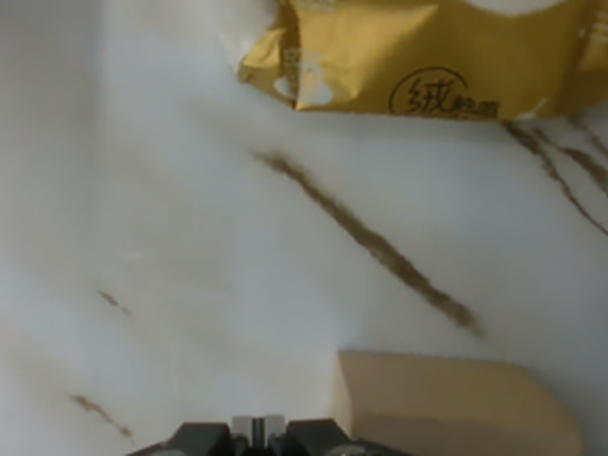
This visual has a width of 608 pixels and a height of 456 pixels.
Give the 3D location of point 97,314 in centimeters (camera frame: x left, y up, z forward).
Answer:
(6.5, -2.7, 29.7)

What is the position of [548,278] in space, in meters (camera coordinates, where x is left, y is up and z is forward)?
(-0.076, -0.016, 0.300)

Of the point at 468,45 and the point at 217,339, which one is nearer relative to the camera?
the point at 468,45

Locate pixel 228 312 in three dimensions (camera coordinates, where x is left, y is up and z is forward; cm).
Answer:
(2.4, -2.6, 29.9)

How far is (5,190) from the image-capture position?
0.29m

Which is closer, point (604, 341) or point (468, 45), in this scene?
point (468, 45)

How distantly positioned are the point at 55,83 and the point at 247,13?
0.228 feet

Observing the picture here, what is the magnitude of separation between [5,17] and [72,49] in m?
0.02

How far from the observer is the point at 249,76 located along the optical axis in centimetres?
26.8

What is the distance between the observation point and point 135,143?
0.954 feet

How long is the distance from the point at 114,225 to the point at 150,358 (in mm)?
43

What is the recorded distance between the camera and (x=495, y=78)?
0.853 ft

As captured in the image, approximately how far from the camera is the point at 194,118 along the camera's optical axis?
0.29 m

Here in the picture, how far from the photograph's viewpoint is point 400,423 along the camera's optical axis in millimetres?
244

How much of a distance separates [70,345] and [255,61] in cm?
10.9

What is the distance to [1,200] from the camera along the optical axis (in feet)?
0.96

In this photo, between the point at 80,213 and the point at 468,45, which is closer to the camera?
the point at 468,45

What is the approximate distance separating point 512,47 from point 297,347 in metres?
0.11

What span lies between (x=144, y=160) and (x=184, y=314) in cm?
5.0

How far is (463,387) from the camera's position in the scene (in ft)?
0.90

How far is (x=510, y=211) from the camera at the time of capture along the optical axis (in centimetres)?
29.7
